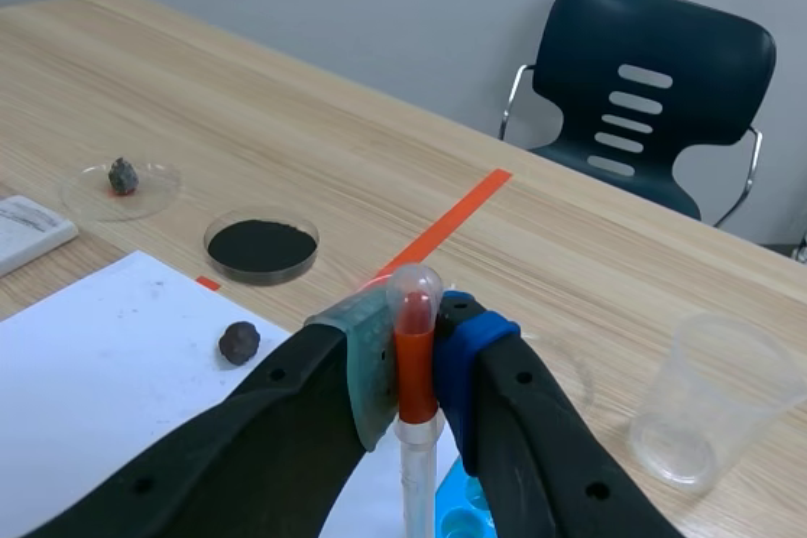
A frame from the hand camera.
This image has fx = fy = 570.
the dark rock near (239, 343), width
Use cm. 2.7
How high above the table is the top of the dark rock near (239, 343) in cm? 1.8
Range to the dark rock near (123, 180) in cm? 47.5
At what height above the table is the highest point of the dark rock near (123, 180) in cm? 2.0
